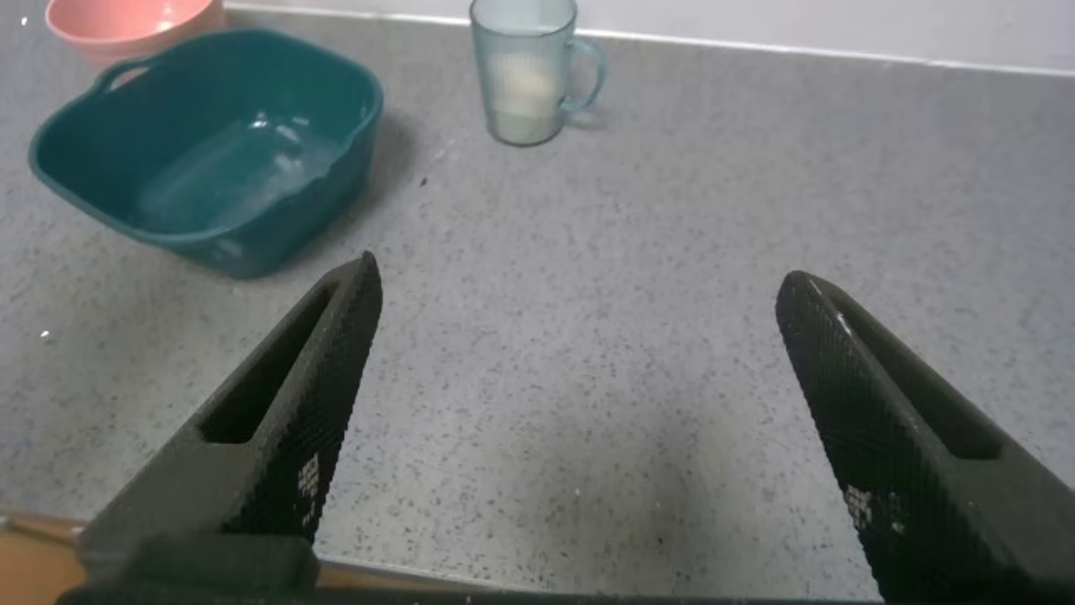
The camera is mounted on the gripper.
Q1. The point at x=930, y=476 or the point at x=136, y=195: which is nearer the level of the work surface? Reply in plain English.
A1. The point at x=136, y=195 is lower.

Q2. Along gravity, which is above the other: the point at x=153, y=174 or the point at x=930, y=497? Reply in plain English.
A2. The point at x=930, y=497 is higher.

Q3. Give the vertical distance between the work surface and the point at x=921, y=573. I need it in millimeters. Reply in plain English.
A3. Its height is 180 millimeters.

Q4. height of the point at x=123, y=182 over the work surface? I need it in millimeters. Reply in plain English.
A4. It's 29 millimeters up.

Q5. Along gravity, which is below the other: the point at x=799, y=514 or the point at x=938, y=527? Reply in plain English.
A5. The point at x=799, y=514 is lower.

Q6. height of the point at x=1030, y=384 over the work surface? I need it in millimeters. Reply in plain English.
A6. Its height is 0 millimeters.

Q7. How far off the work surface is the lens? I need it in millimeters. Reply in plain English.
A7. It's 259 millimeters up.

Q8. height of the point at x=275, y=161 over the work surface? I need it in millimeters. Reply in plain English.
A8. It's 16 millimeters up.

